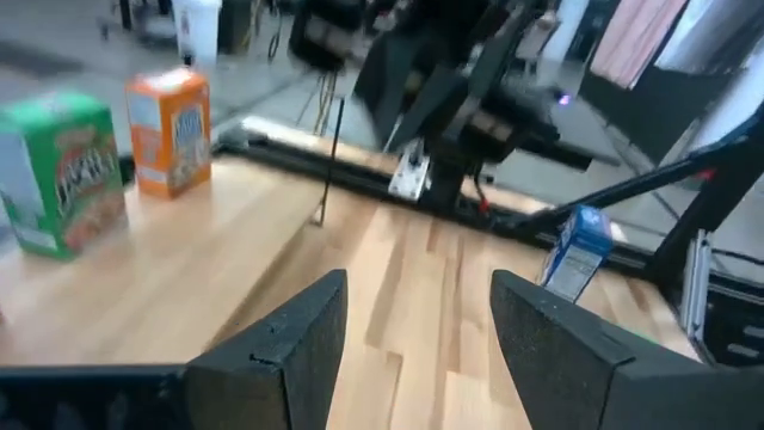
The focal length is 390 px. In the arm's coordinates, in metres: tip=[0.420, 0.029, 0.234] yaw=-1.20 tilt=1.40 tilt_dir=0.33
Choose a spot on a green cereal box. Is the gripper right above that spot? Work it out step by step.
Green cereal box: pixel (62, 195)
Going straight down, the gripper lands: below the image
Error right in the image: about -0.245 m
Error up in the image: about 0.186 m
Image right, in the arm's axes = (cos(yaw), sin(yaw)) = (cos(-1.20), sin(-1.20)) = (0.362, -0.932)
Image up, in the arm's axes = (-sin(yaw), cos(yaw)) = (0.932, 0.362)
Move = error right * image right + error up * image up = -0.245 * (0.362, -0.932) + 0.186 * (0.932, 0.362) = (0.085, 0.296) m
Goal = tip + move = (0.420, 0.029) + (0.085, 0.296) = (0.505, 0.325) m
Length of the move = sqrt(0.085^2 + 0.296^2) = 0.308 m
Lined up (within 0.02 m)? 0.308 >= 0.02, so no
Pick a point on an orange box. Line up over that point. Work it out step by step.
Orange box: pixel (168, 96)
Going straight down, the gripper lands: below the image
Error right in the image: about -0.216 m
Error up in the image: about 0.300 m
Image right, in the arm's axes = (cos(yaw), sin(yaw)) = (cos(-1.20), sin(-1.20)) = (0.362, -0.932)
Image up, in the arm's axes = (-sin(yaw), cos(yaw)) = (0.932, 0.362)
Move = error right * image right + error up * image up = -0.216 * (0.362, -0.932) + 0.300 * (0.932, 0.362) = (0.201, 0.310) m
Goal = tip + move = (0.420, 0.029) + (0.201, 0.310) = (0.621, 0.339) m
Length of the move = sqrt(0.201^2 + 0.310^2) = 0.369 m
Lined up before the move (within 0.02 m)? 0.369 >= 0.02, so no
